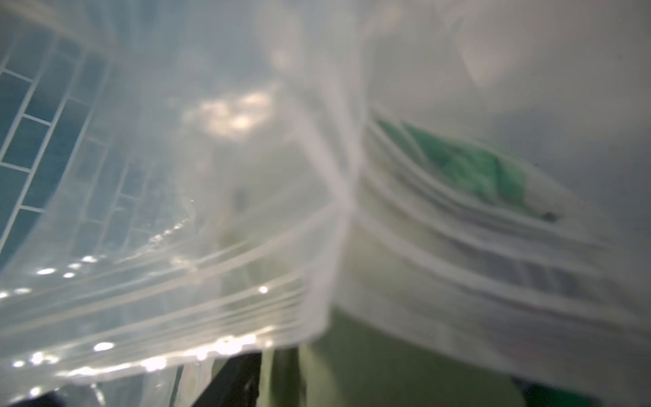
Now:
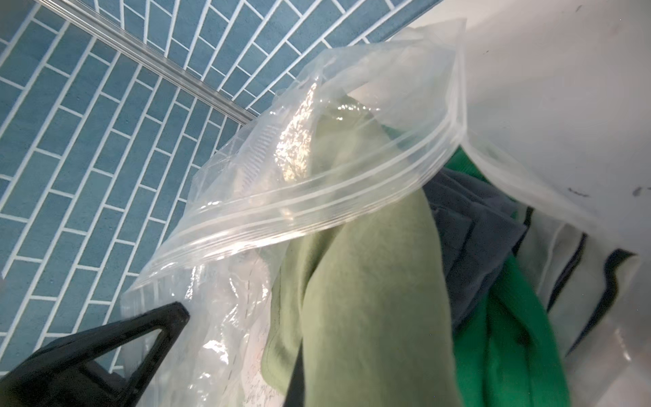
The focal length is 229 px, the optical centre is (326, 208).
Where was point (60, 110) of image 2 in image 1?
[24, 119]
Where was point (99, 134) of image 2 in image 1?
[70, 142]
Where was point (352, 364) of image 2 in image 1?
moved
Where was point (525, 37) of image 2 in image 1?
out of view
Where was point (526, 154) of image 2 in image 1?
[576, 155]
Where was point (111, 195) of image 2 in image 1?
[89, 207]
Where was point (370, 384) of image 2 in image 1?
moved
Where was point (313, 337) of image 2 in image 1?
moved
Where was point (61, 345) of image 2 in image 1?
moved
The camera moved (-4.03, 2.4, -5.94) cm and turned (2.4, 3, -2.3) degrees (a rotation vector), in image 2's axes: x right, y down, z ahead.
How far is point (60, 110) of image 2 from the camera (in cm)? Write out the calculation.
Match in image 1: (24, 119)
Lens distortion: small
Corrected for the turn = (24, 119) rotated by (-2.4, -3, 2.3) degrees = (-2, 111)
Disparity in x = -2 - 60 = -62 px
Pixels from centre = -2 - 326 = -328 px
Depth = (focal length · move right - pixels from centre · move ahead) / disparity = (229 · (-4.03) - (-328) · (-5.94)) / (-62) = (-922.87 - 1948.32) / (-62) = -2871.19 / (-62) = 46.3 cm
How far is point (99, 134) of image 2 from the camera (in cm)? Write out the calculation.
Match in image 1: (70, 142)
Lens distortion: small
Corrected for the turn = (70, 142) rotated by (-2.4, -3, 2.3) degrees = (48, 138)
Disparity in x = 48 - 99 = -51 px
Pixels from centre = 48 - 326 = -278 px
Depth = (focal length · move right - pixels from centre · move ahead) / disparity = (229 · (-4.03) - (-278) · (-5.94)) / (-51) = (-922.87 - 1651.32) / (-51) = -2574.19 / (-51) = 50.5 cm
